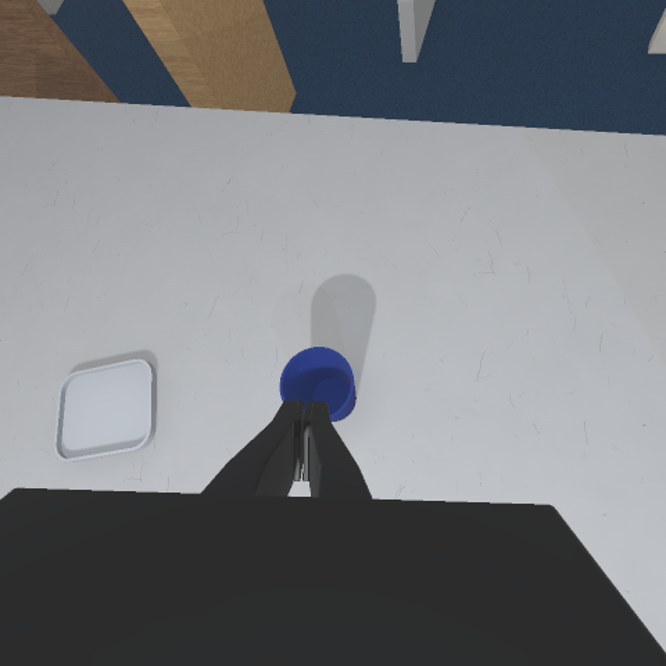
The spot at (533, 304) on the left side of the tool? Return a boolean.
false
How much do the fingers need to go left or right to get in line with the spot at (264, 300)?
79 millimeters left
Can you confirm the jaws are lined up with the cup to within 50 millimeters? Return a boolean.
false
How far ahead of the fingertips, in the direction they point, is the cup?
approx. 316 millimeters
Measured only along the gripper's pointing direction, how far away from the fingertips is the spot at (533, 304)?
approx. 323 millimeters
